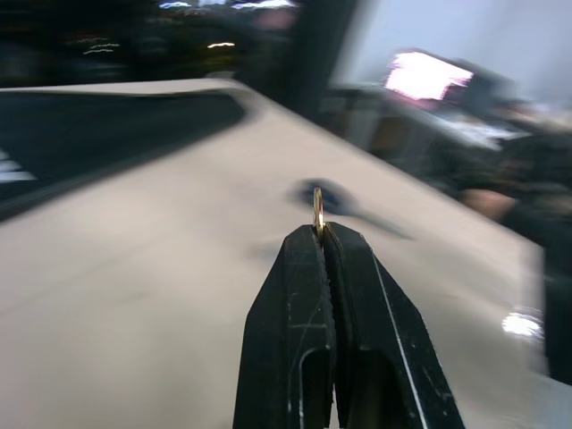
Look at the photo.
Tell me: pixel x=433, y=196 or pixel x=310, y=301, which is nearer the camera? pixel x=310, y=301
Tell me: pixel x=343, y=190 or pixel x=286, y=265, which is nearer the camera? pixel x=286, y=265
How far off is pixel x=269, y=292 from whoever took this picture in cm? 6.9 cm
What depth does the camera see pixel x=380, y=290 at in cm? 6.8 cm
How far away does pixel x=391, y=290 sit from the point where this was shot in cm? 6.8 cm
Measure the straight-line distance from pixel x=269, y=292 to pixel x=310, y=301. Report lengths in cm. 0.9 cm
